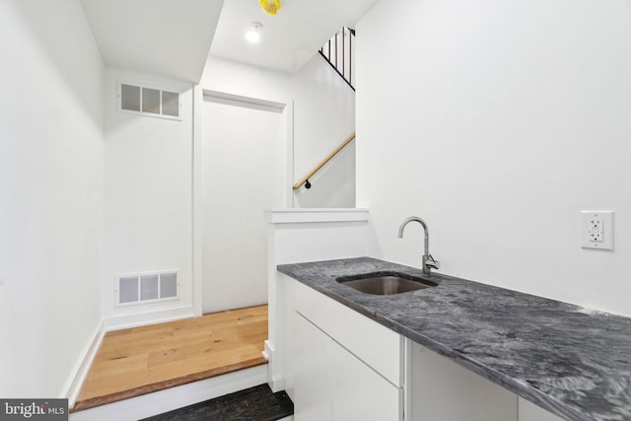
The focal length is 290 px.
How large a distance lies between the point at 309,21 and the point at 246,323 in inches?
90.6

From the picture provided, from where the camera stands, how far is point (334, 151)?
3023 millimetres

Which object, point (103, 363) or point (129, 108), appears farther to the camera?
point (129, 108)

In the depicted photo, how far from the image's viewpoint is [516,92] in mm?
1118

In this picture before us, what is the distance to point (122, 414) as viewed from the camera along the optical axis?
56.7 inches

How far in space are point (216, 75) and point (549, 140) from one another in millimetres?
2453

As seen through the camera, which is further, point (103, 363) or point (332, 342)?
point (103, 363)

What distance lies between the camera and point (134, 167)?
2.26m

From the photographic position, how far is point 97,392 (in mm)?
1424

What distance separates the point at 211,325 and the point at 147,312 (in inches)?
20.6

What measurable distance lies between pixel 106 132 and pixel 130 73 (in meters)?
0.50

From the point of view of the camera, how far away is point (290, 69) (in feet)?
9.11

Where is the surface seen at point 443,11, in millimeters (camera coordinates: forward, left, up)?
(1418, -623, 972)

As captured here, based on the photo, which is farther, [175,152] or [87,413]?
[175,152]

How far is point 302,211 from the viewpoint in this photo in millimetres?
1707

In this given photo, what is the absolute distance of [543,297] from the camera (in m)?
1.04

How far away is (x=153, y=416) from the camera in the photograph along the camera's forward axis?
149 centimetres

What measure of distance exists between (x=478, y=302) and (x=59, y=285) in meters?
1.72

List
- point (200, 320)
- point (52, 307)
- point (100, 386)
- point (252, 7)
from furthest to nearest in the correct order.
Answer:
point (200, 320) > point (252, 7) > point (100, 386) > point (52, 307)

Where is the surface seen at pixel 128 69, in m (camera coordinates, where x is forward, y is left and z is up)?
(2.23, 1.43, 1.08)

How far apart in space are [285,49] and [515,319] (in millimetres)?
2452

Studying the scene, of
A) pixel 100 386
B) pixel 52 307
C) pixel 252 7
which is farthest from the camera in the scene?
pixel 252 7

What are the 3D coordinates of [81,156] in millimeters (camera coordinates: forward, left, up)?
(1609, 1297, 300)
